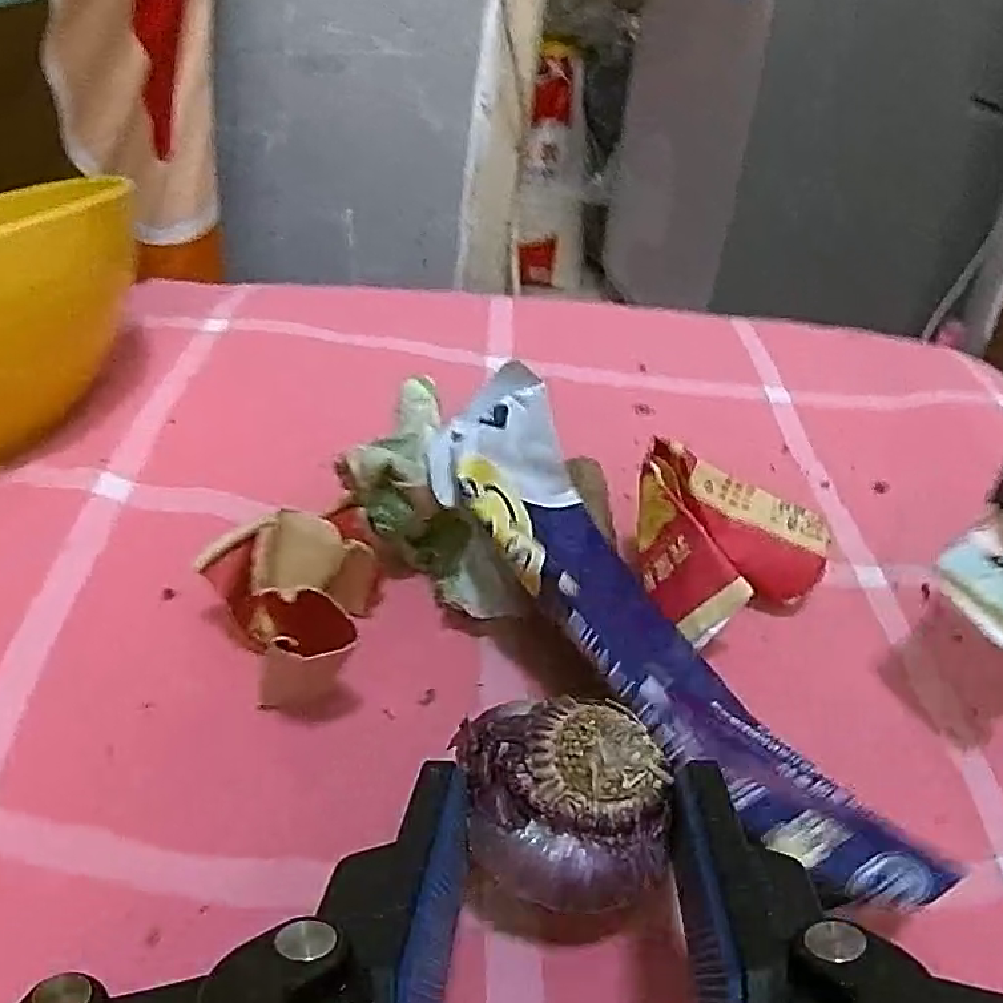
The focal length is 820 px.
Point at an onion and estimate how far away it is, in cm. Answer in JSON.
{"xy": [568, 813], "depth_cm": 12.0}
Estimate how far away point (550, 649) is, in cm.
18.5
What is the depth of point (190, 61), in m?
0.393
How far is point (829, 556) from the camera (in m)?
0.231
